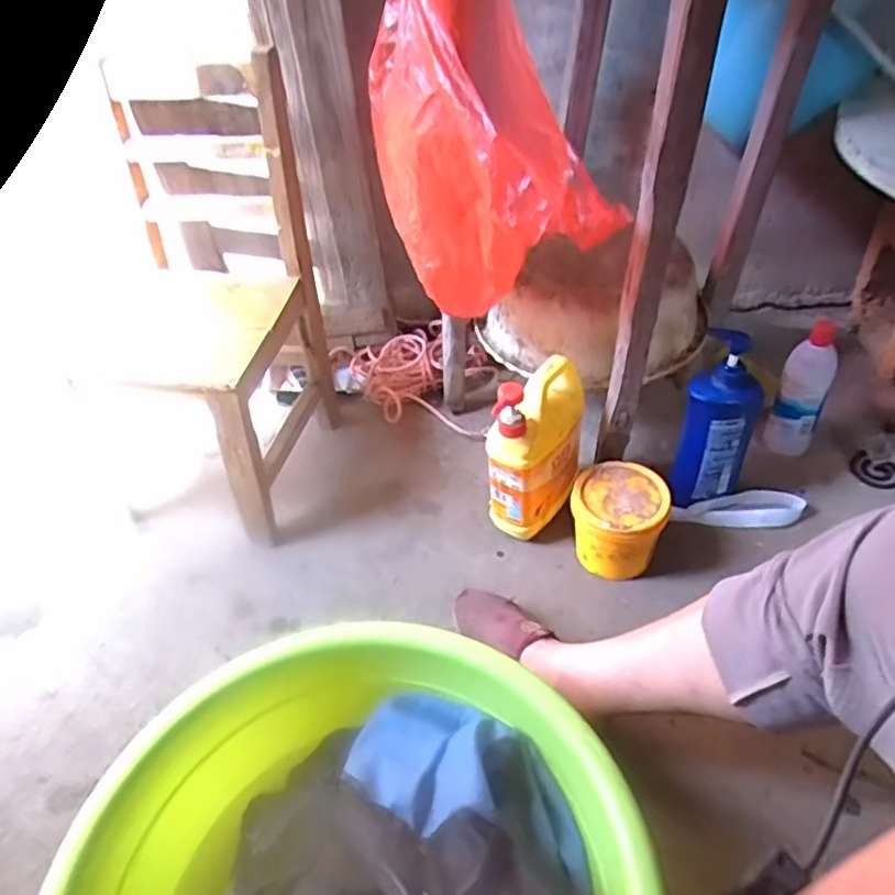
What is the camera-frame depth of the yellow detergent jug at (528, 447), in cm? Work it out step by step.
Edge pixels: (545, 360), (528, 540)
Physical span across the line of sight ~ 22.8 cm
Apparent span = sqrt((545 - 528)**2 + (540 - 360)**2) = 181 px
Focal length ~ 690 px
Depth = focal length * physical span / apparent span = 690 * 22.8 / 181 = 86.9 cm
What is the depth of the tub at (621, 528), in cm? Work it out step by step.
Edge pixels: (620, 460), (620, 581)
Physical span across the line of sight ~ 14.8 cm
Apparent span = 581 - 460 = 121 px
Depth = focal length * physical span / apparent span = 690 * 14.8 / 121 = 84.4 cm
